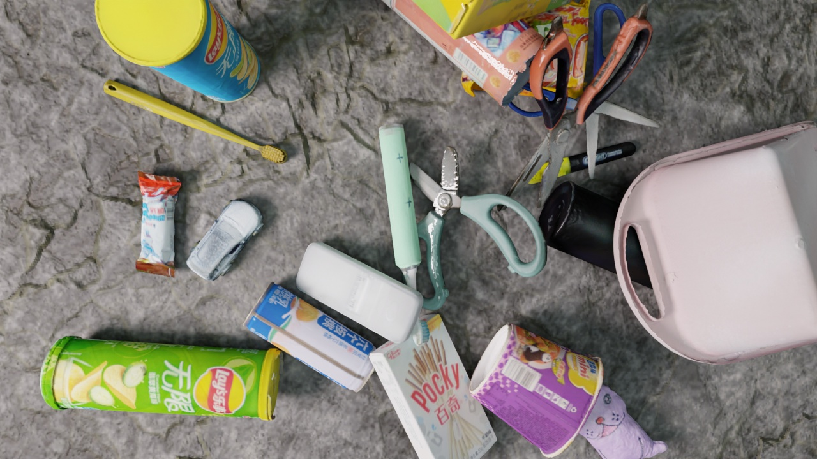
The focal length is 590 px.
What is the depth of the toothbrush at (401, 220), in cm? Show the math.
Edges: (391, 125), (419, 345)
Physical size parallel to the image plane: about 22.2 cm
Size in the image = sqrt((419 - 391)^2 + (345 - 125)^2) = 222 px
Depth = focal length * physical size / size in the image = 590 * 22.2 / 222 = 59.0 cm
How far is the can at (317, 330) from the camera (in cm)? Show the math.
Edges: (256, 303), (372, 373)
Physical size parallel to the image plane: about 13.7 cm
Size in the image = sqrt((372 - 256)^2 + (373 - 303)^2) = 135 px
Depth = focal length * physical size / size in the image = 590 * 13.7 / 135 = 59.9 cm
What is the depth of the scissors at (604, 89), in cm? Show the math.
Edges: (646, 3), (591, 177)
Physical size parallel to the image plane: about 17.9 cm
Size in the image = sqrt((646 - 591)^2 + (177 - 3)^2) = 182 px
Depth = focal length * physical size / size in the image = 590 * 17.9 / 182 = 58.0 cm
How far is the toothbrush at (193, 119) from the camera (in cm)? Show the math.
Edges: (103, 84), (285, 159)
Physical size parallel to the image plane: about 19.8 cm
Size in the image = sqrt((285 - 103)^2 + (159 - 84)^2) = 197 px
Depth = focal length * physical size / size in the image = 590 * 19.8 / 197 = 59.3 cm
